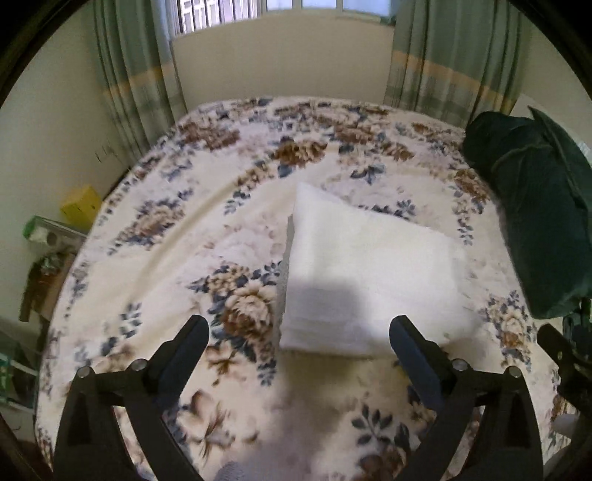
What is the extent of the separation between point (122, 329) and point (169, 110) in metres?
1.386

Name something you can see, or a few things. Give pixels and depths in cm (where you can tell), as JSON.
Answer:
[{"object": "floral blanket", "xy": [184, 236], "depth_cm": 43.1}, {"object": "yellow box", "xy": [79, 204]}, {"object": "white pants", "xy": [366, 273], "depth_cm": 27.2}]

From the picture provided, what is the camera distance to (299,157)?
0.593 m

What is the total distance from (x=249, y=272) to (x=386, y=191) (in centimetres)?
37.4

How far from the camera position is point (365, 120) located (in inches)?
29.25

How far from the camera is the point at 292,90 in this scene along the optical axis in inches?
41.64

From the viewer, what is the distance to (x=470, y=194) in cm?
52.7

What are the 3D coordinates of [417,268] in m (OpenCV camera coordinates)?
(0.165, 0.026, 0.282)

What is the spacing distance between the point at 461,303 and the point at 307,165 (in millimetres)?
482

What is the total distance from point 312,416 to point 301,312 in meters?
0.165

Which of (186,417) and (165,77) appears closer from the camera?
(186,417)

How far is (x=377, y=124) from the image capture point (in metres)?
0.728

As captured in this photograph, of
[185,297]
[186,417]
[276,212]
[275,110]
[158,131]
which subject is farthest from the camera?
[158,131]

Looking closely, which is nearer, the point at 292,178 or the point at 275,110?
the point at 292,178

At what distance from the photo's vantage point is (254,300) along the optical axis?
1.173 feet

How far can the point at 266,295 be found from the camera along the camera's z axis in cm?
36.3

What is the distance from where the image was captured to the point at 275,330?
0.331 meters

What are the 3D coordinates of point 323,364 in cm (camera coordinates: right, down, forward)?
(3.7, 16.9, 30.3)
